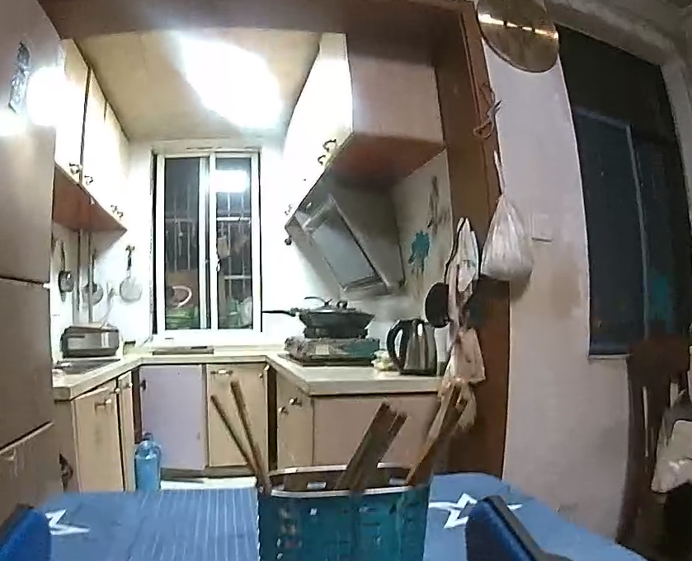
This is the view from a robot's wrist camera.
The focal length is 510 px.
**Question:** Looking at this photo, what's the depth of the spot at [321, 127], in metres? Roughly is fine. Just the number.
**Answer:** 2.27

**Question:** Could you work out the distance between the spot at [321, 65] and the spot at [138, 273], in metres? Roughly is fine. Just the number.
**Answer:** 1.94

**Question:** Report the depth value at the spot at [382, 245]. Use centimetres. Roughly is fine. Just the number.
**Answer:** 237

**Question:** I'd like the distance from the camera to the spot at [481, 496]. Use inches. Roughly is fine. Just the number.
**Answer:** 29

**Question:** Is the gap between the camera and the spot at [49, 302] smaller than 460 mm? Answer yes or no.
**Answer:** No

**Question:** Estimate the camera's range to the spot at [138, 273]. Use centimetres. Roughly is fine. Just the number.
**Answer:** 328

